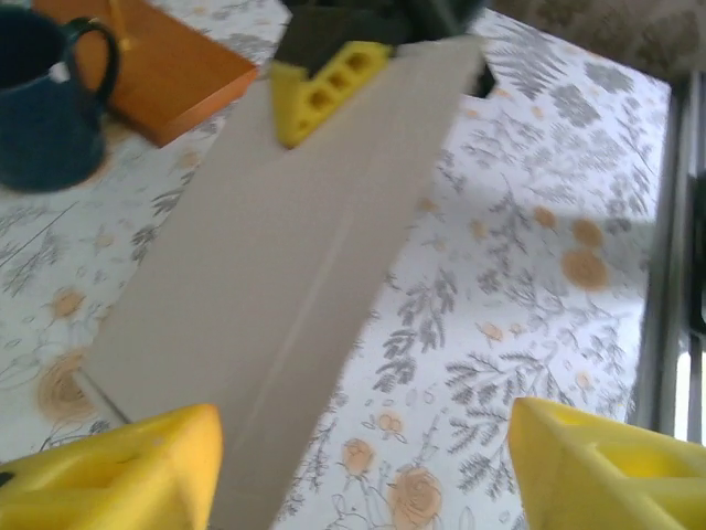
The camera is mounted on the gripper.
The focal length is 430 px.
If the gripper and the dark blue cup at <52, 144> were listed in the camera's left-to-right order, would the dark blue cup at <52, 144> come first? Answer: Yes
To slide the cardboard at <238, 315> toward the centre of the photo, which side of it should I push, left or right? Answer: Left
To slide the dark blue cup at <52, 144> away from the centre of the photo, which side of it should I push, right or left? Answer: Right
